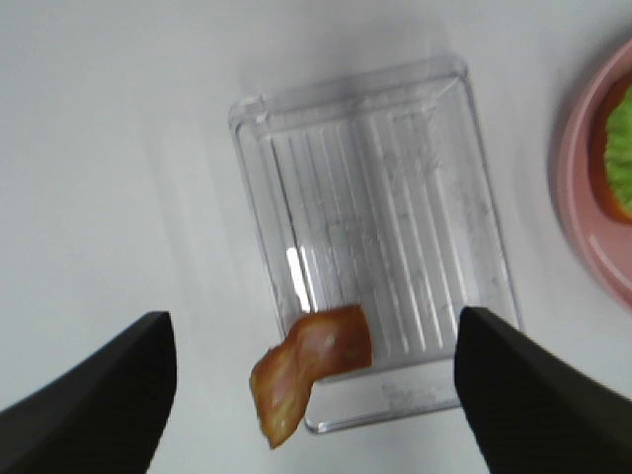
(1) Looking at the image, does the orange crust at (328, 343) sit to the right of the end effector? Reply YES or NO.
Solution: YES
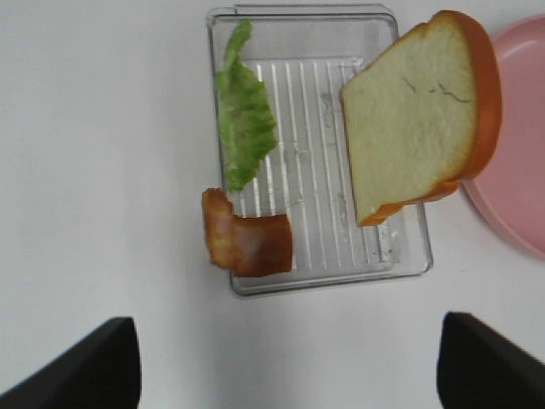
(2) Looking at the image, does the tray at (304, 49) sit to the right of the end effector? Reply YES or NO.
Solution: YES
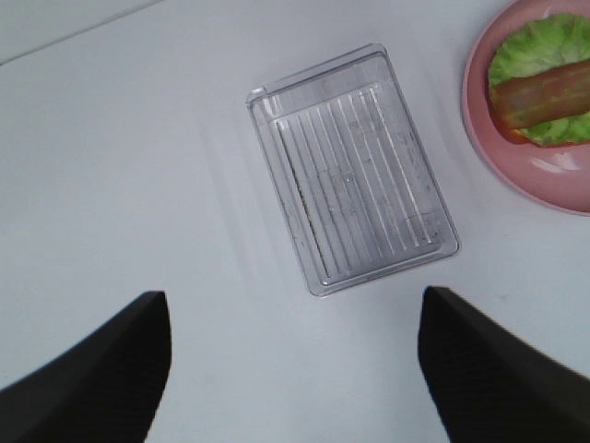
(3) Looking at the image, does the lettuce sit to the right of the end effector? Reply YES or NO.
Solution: YES
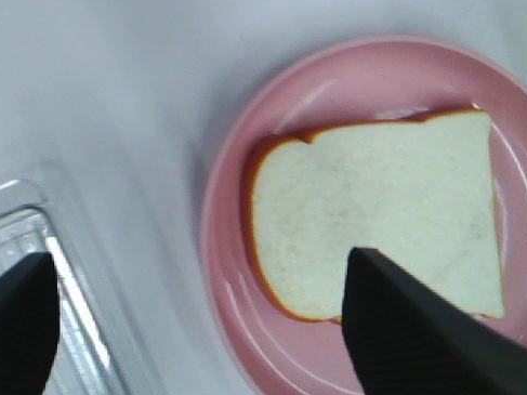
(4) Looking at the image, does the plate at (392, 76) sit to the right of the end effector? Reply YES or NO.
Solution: YES
